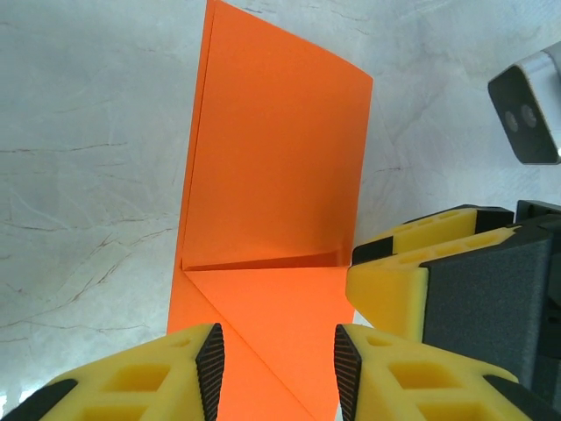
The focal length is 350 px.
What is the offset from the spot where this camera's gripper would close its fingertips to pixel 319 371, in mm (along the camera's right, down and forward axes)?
(22, 49, 88)

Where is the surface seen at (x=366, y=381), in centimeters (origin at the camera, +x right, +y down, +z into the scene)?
(1.8, 3.4, 6.8)

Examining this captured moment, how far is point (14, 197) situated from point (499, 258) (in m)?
0.147

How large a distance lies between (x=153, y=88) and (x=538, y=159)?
0.157m

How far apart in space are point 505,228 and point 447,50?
174 mm

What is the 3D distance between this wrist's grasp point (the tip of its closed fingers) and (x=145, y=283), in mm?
57

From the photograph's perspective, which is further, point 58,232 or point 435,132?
point 435,132

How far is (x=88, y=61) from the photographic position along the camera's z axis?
10.8 centimetres

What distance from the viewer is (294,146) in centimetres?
16.2

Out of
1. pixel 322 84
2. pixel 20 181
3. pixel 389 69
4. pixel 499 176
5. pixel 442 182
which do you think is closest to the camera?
pixel 20 181

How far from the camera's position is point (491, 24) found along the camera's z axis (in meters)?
0.286

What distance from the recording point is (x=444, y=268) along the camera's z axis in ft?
0.368

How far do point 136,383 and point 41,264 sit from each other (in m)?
0.056

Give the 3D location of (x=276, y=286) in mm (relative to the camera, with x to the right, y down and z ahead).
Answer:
(0, 35, 160)

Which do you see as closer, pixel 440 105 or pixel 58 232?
pixel 58 232

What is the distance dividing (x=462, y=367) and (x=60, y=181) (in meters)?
0.116

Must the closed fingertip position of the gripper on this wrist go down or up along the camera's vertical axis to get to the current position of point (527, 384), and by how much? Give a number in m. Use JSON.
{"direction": "down", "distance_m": 0.021}

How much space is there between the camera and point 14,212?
0.323ft

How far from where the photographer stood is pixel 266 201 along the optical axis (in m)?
0.153

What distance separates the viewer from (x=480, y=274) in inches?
4.31

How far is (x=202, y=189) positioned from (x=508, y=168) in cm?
32.0

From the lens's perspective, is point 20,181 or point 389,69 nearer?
point 20,181

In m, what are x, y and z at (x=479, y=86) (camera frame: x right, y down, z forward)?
(0.168, -0.103, 0.279)

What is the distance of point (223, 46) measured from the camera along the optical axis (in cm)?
13.6

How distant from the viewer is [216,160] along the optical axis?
5.42 inches

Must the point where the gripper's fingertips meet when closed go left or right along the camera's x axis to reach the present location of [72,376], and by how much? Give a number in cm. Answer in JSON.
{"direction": "left", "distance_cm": 3.9}

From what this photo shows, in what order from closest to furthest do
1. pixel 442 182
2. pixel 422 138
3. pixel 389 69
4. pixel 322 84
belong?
pixel 322 84 < pixel 389 69 < pixel 422 138 < pixel 442 182
